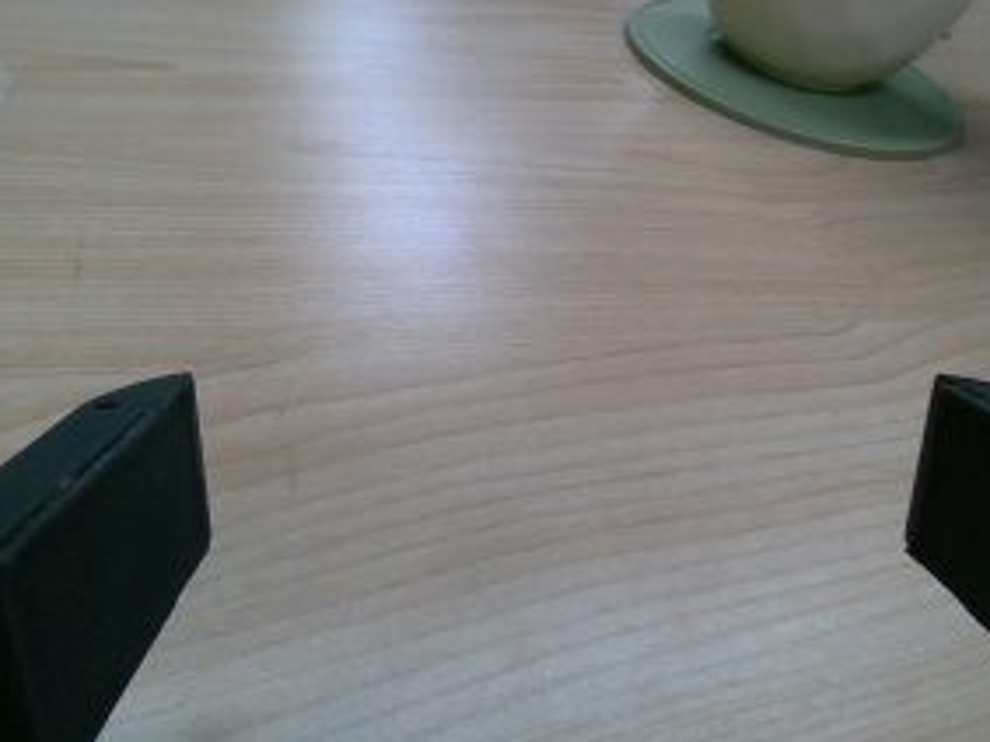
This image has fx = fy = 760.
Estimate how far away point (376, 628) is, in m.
0.13
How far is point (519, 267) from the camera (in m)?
0.21
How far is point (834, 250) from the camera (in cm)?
24.8
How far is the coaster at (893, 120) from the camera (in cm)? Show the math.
Real size ≈ 15.2 cm
Edges: (628, 30), (961, 139)
Size in pixels = √((961 − 628)² + (139 − 30)²) = 350 px
Depth = focal length × real size ÷ size in pixels = 760 × 15.2 ÷ 350 = 33.0 cm
